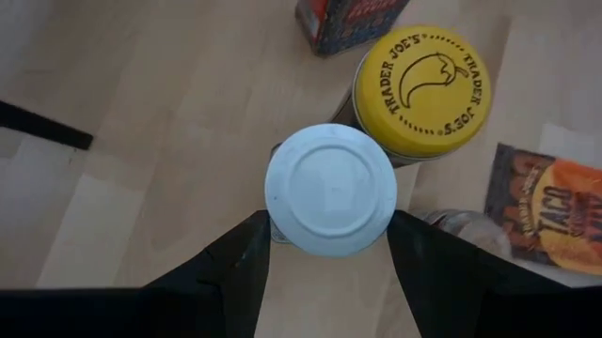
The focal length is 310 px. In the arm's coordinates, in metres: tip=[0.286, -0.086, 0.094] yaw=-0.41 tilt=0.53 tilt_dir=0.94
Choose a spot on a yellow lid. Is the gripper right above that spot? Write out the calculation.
Yellow lid: at (423, 88)
Where the gripper would land: (331, 224)
Gap right in the image ≈ 0.032 m
Gap up in the image ≈ 0.049 m
Image right, in the arm's axes = (cos(yaw), sin(yaw)) = (cos(-0.41), sin(-0.41)) = (0.917, -0.399)
Image up, in the arm's axes = (-sin(yaw), cos(yaw)) = (0.399, 0.917)
Move = gap right × image right + gap up × image up = 0.032 × (0.917, -0.399) + 0.049 × (0.399, 0.917) = (0.049, 0.032) m
Goal = tip + move = (0.286, -0.086) + (0.049, 0.032) = (0.335, -0.054) m
Distance to move = √(0.049² + 0.032²) = 0.059 m
Lined up (within 0.02 m)? 0.059 ≥ 0.02, so no
